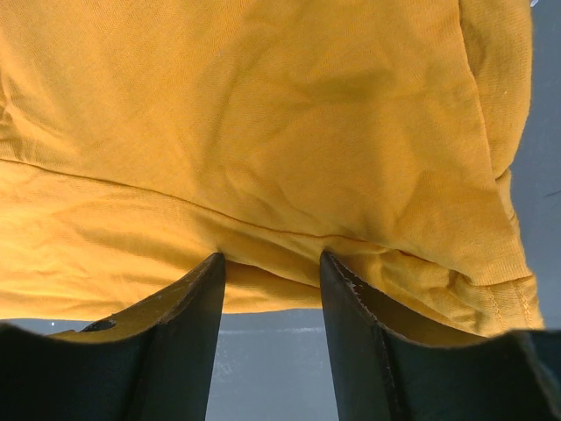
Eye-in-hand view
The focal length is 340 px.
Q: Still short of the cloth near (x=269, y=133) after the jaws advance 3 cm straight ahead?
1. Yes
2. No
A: 2
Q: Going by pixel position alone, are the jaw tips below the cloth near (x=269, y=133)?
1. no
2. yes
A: 2
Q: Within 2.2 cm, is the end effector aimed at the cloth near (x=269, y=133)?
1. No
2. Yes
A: 1
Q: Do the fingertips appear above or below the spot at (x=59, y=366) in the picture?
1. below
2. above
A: 2
